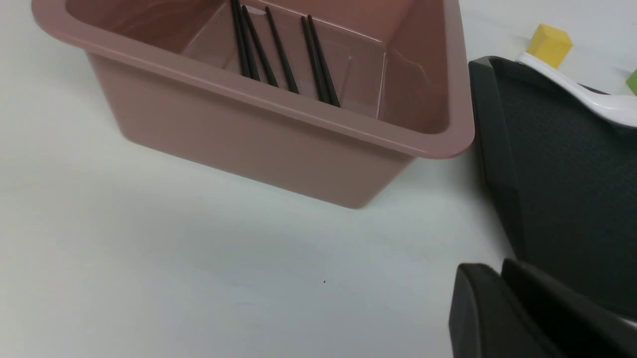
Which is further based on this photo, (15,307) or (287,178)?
(287,178)

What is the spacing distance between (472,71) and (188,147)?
0.870 feet

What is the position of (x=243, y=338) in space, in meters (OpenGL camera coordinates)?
(-0.037, -0.075, -0.218)

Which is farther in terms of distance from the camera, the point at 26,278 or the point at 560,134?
the point at 560,134

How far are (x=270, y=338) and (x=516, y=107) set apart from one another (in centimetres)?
33.6

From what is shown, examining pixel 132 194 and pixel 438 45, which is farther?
pixel 438 45

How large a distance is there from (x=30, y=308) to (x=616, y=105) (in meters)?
0.515

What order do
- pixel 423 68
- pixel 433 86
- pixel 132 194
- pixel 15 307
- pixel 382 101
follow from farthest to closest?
pixel 382 101 > pixel 423 68 > pixel 433 86 > pixel 132 194 > pixel 15 307

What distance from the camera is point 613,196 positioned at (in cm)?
37.7

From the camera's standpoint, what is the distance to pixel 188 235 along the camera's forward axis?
24.8cm

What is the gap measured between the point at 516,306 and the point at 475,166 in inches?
11.21

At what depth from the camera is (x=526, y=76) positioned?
47.2 centimetres

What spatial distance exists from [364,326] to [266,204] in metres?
0.093

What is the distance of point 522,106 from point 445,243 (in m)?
0.215

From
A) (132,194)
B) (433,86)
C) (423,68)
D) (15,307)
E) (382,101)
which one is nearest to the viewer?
(15,307)

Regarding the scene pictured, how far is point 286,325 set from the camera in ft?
0.749

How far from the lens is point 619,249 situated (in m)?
0.333

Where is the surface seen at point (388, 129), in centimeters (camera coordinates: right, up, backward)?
(3.2, 2.6, -21.3)

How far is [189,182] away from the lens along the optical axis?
0.892 feet

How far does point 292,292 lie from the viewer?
0.793 ft

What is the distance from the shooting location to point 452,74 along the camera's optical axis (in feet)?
0.896

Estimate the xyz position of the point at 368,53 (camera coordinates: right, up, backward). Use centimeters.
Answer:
(4.6, 12.8, -44.0)

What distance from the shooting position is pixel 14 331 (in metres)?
0.193
